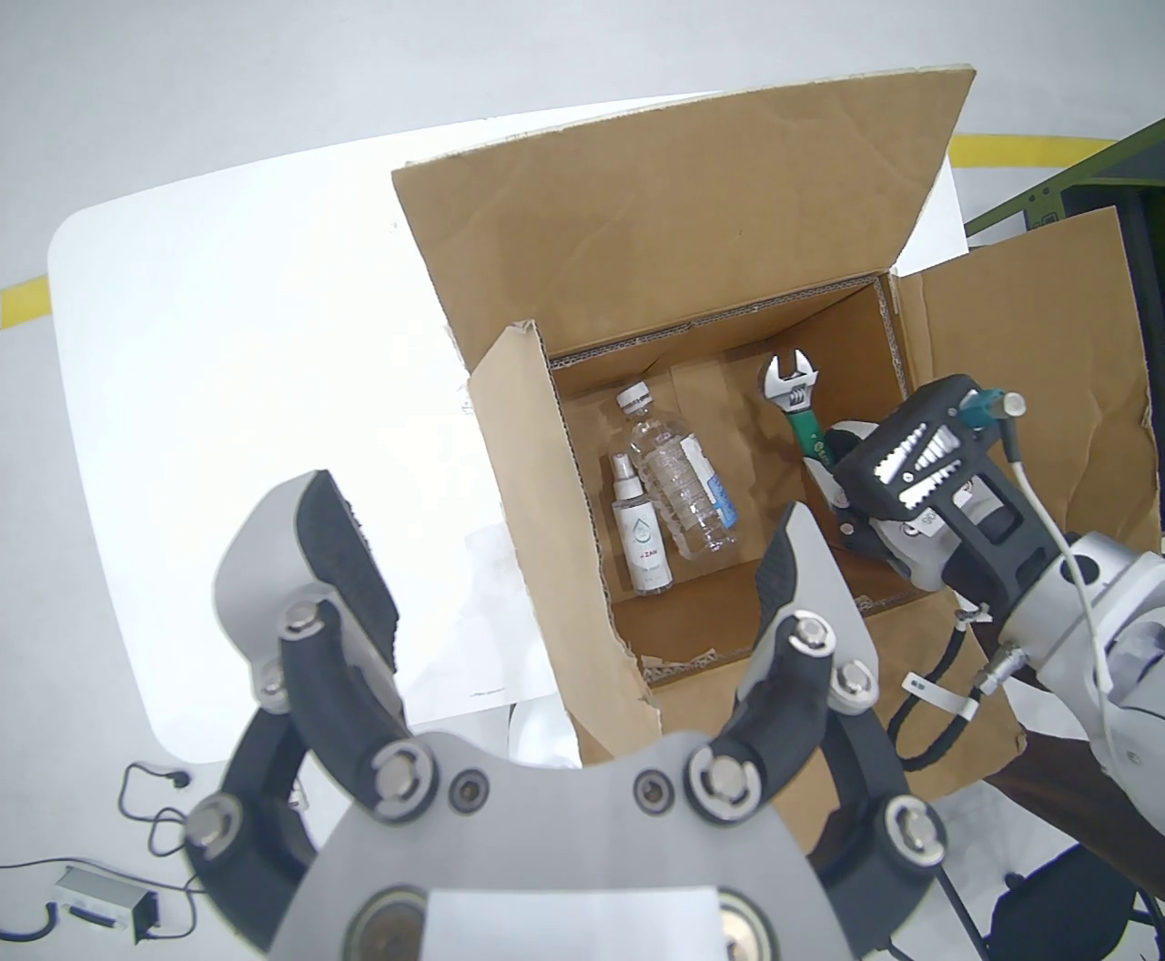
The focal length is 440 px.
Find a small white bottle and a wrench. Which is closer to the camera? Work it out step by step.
Small white bottle: pixel (633, 509), depth: about 41.4 cm
Wrench: pixel (790, 395), depth: about 31.3 cm
Depths: 31.3 < 41.4
Closer to the camera: wrench
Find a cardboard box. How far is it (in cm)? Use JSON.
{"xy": [685, 241], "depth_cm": 24.2}
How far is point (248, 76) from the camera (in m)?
0.943
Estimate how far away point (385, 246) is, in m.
0.421
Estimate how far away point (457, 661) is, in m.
0.452
